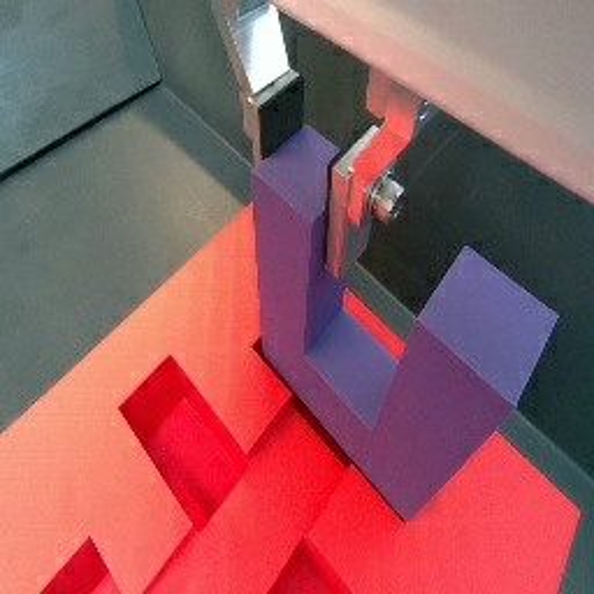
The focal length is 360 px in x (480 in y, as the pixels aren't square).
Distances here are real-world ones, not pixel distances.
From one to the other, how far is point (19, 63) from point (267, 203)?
13.31 inches

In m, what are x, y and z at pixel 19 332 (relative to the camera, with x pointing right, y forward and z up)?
(-0.198, 0.261, -0.020)

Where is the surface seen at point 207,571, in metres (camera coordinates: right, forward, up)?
(-0.038, 0.166, -0.096)

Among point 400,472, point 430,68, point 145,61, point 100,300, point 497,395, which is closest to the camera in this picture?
point 430,68

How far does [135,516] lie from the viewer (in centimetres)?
16.6

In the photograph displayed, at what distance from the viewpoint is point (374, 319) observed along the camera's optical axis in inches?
8.67

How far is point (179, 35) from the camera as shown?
1.173 ft

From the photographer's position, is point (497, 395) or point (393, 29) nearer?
point (393, 29)

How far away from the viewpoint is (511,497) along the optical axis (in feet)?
0.583

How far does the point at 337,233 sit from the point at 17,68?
365mm

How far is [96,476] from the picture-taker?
17.2 cm

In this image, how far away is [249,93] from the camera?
130 millimetres

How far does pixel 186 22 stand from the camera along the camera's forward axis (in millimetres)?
343

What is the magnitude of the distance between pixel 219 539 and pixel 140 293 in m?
0.164

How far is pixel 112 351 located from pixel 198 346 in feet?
0.155

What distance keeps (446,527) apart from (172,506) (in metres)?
0.130

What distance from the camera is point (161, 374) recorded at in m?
0.205

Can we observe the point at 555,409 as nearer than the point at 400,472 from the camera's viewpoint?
No

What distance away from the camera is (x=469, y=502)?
176 millimetres

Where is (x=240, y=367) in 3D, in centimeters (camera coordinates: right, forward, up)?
(-2.8, 20.2, -3.0)

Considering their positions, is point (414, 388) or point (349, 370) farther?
point (349, 370)

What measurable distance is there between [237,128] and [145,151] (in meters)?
0.093

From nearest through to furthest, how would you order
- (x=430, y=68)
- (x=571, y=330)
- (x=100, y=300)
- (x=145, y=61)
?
(x=430, y=68) < (x=571, y=330) < (x=100, y=300) < (x=145, y=61)
